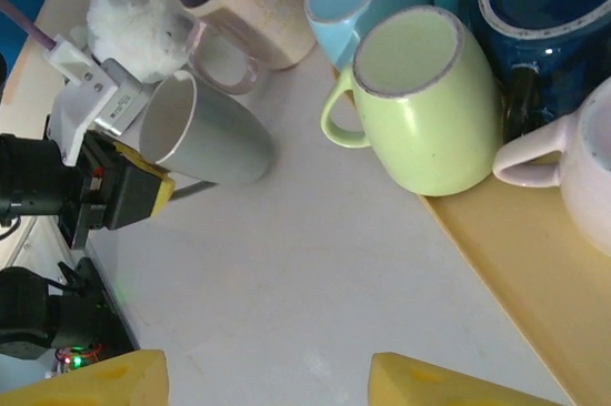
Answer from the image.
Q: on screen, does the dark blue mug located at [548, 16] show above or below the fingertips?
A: Above.
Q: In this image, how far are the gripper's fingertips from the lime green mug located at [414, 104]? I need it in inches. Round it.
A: 7
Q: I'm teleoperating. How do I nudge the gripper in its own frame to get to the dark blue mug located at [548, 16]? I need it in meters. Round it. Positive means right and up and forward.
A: (+0.14, +0.06, +0.16)
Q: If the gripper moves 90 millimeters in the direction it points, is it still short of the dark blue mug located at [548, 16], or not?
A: Yes.
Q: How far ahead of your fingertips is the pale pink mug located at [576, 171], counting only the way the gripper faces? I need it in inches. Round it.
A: 4
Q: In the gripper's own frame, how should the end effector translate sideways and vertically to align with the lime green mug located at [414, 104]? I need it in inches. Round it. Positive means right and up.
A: (+3, +1)
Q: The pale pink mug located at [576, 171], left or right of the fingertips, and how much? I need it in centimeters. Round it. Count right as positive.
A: +13
